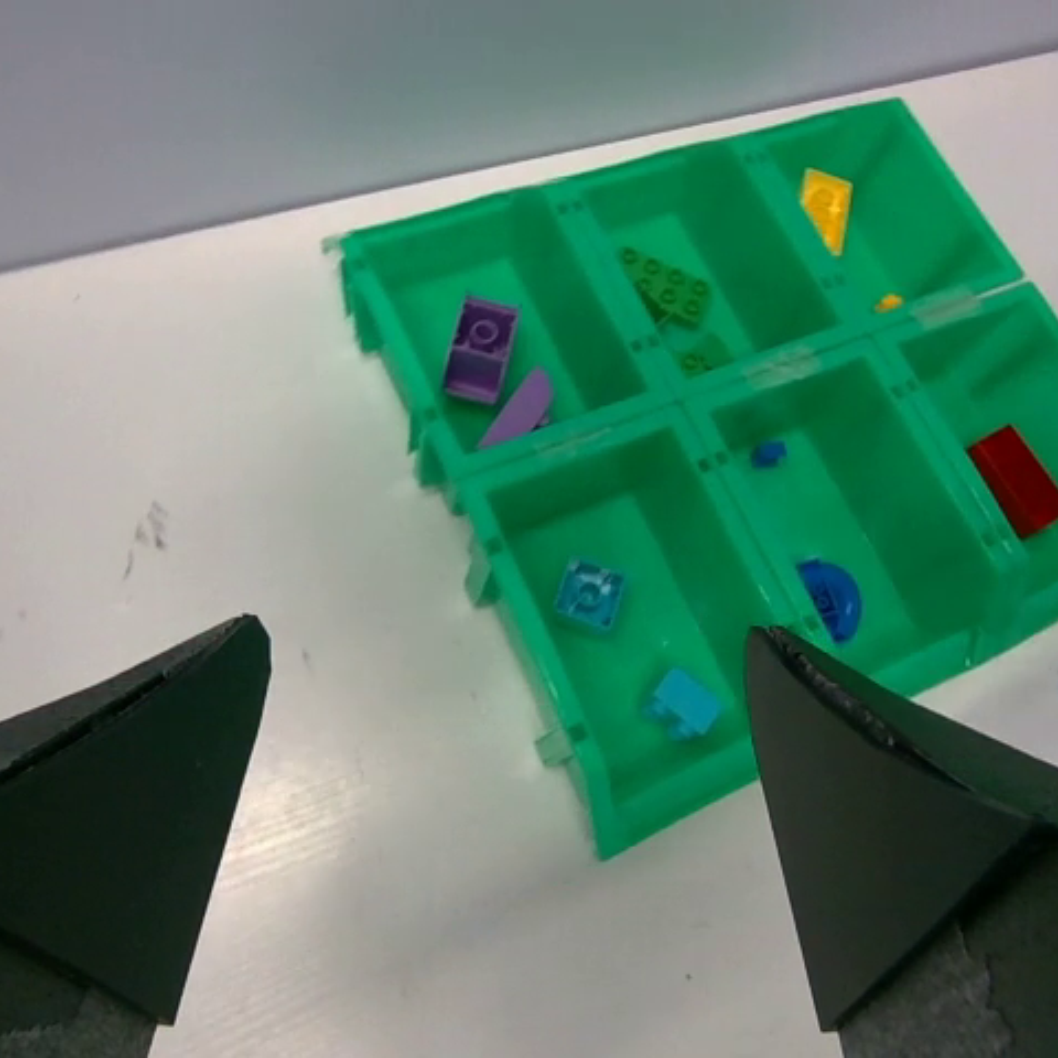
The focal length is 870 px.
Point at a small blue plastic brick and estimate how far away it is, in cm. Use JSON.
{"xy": [684, 706], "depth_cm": 42.0}
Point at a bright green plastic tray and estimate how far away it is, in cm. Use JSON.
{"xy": [640, 483], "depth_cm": 47.4}
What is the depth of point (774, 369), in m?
0.44
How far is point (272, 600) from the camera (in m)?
0.44
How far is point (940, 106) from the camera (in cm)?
65.3
